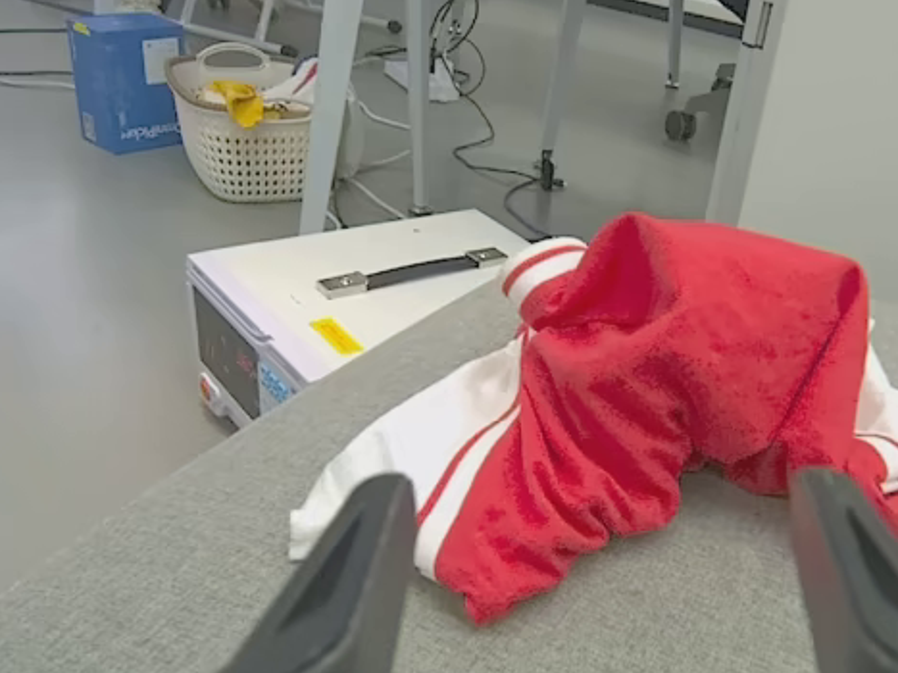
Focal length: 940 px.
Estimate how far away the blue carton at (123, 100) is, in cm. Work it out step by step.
Physical span ~ 18.9 cm
Edge pixels: (122, 13), (125, 152)
Span in the image = sqrt((125 - 122)**2 + (152 - 13)**2) = 139 px
Distance = focal length * physical span / span in the image = 940 * 18.9 / 139 = 127.8 cm
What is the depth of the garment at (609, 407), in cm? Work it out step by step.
Physical span ~ 17.0 cm
Edge pixels: (330, 464), (873, 355)
Span in the image = sqrt((873 - 330)**2 + (464 - 355)**2) = 554 px
Distance = focal length * physical span / span in the image = 940 * 17.0 / 554 = 28.8 cm
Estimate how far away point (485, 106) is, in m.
1.785
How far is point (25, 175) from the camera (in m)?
1.364
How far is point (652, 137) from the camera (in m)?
1.787
